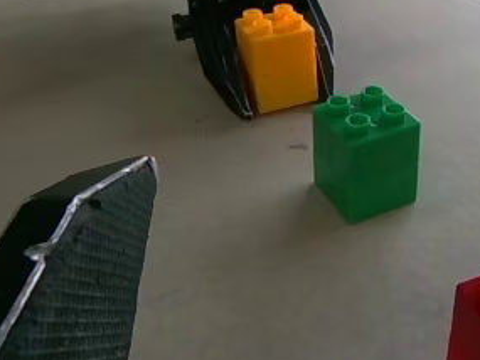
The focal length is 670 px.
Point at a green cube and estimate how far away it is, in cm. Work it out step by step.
Location: (366, 133)
Edge pixels: (367, 88), (367, 217)
Size in pixels = 217 - 88 = 129 px
Real size ≈ 5.2 cm
Depth = focal length × real size / size in pixels = 670 × 5.2 / 129 = 27.0 cm
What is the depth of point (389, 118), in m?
0.253
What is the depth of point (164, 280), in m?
0.237
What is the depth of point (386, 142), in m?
0.252
